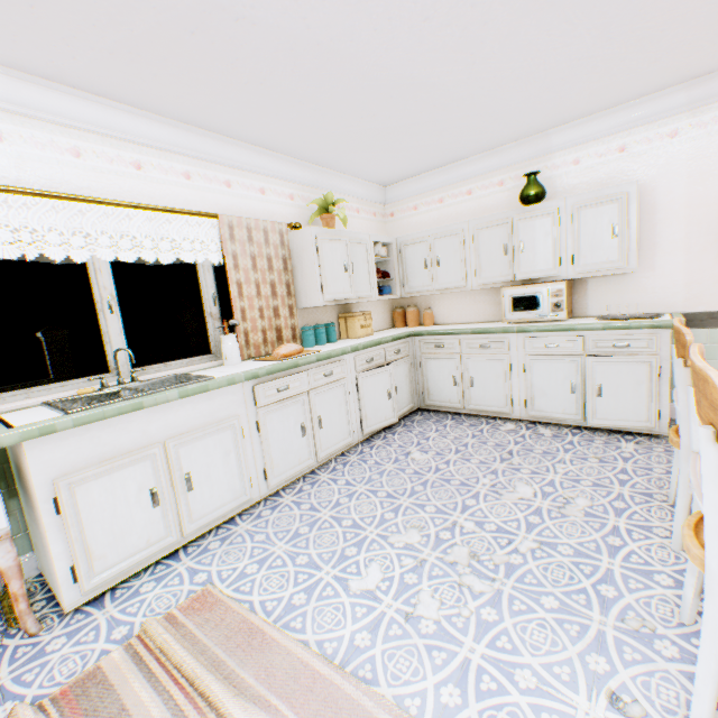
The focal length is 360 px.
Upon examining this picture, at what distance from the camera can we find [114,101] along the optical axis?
8.63 feet

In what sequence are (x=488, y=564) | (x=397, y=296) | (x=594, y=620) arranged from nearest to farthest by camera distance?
(x=594, y=620), (x=488, y=564), (x=397, y=296)

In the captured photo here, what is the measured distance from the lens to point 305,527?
261 centimetres

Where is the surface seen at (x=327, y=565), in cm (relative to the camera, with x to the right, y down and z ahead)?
(-20, 127, 220)

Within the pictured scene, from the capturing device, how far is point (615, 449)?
328cm

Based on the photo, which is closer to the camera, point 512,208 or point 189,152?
point 189,152

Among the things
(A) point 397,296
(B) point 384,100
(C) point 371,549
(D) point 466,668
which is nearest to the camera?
(D) point 466,668

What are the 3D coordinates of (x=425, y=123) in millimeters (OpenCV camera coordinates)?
(649, -2285, 3490)

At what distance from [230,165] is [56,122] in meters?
1.33

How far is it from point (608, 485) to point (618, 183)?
3090mm

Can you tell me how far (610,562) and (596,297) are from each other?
9.98 ft

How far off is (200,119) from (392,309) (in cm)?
351

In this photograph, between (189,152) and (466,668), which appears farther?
(189,152)

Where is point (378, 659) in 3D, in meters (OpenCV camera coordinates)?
(0.09, 1.33, 1.59)

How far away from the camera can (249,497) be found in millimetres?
2869

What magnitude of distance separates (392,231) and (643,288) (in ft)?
10.7

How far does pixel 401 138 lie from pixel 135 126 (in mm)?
2431

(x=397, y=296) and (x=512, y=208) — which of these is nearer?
(x=512, y=208)

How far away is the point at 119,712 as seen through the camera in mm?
1458

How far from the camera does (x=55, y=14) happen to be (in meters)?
1.86

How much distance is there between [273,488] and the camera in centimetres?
307

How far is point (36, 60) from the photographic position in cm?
216

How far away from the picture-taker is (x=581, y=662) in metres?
1.49
